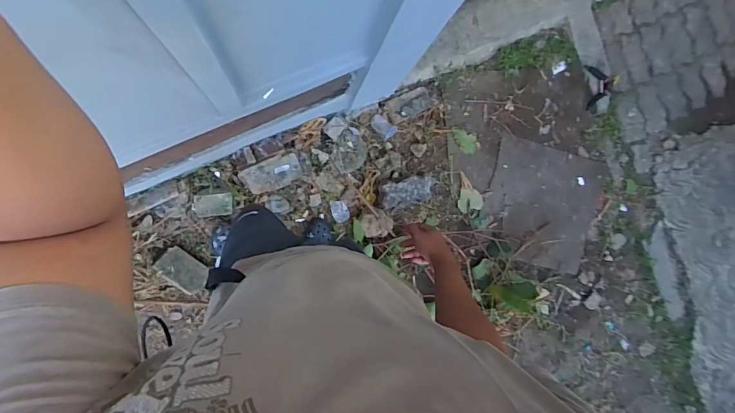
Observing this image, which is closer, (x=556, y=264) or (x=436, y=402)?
(x=436, y=402)

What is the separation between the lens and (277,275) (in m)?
0.472

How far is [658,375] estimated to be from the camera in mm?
2035

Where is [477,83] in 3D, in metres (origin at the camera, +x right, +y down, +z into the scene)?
(0.443, -0.495, 1.717)

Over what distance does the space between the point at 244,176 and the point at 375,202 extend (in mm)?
494

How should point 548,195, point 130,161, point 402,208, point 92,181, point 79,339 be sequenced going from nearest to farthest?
point 79,339 → point 92,181 → point 130,161 → point 402,208 → point 548,195

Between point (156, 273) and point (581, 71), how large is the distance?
1.827 metres

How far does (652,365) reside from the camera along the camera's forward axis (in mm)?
2036

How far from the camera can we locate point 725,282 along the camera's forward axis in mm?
2179

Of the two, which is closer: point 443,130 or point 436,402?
point 436,402

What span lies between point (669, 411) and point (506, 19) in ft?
6.476

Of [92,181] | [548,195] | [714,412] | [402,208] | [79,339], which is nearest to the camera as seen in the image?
[79,339]

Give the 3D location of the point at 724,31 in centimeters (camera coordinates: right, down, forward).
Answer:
(164.0, -80.3, 195.5)

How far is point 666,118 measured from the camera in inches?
77.24

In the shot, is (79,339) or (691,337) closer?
(79,339)

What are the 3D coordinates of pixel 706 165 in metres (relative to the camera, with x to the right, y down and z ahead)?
(1.636, -0.197, 2.054)

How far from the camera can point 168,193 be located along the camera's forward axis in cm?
138.8

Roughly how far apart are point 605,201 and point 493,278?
689 mm

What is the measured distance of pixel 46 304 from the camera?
26.8 centimetres

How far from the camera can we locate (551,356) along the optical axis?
189.7 centimetres

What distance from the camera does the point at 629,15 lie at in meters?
1.817

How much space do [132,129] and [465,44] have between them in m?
1.233

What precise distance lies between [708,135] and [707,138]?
0.017 meters
